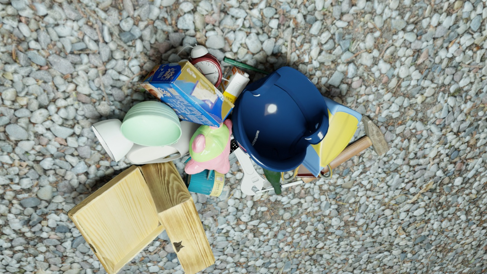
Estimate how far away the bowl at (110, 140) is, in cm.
92.8
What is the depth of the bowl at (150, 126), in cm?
88.9
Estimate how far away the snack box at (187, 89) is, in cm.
84.4
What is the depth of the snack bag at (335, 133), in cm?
99.5
